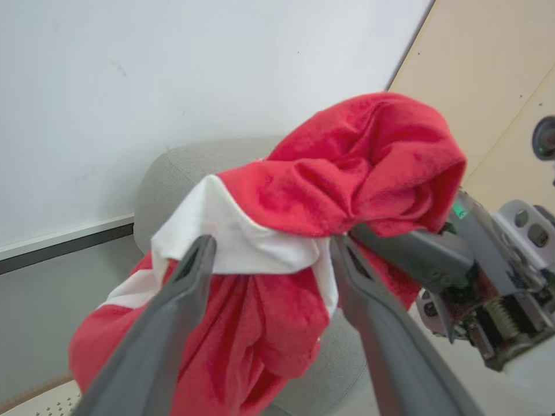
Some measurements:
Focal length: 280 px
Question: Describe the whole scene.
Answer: A red and white cloth hangs bunched up in the middle of the view, between two dark gripper fingers. Behind it are a rounded grey object and a pale wall, with beige panels at the upper right. A metallic mechanical device reaches in from the right side.

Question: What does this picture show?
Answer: A gripper's two dark fingers are around a bunched-up red and white piece of fabric, with another mechanical arm or gripper at the right.

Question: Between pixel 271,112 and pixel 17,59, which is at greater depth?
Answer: pixel 271,112

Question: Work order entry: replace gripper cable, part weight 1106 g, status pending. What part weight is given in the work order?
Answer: The part weight is given as 1106 g.

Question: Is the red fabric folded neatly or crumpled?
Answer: Crumpled and bunched up

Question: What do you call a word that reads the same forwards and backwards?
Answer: A palindrome

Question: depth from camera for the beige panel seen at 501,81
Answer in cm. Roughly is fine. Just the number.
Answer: 126

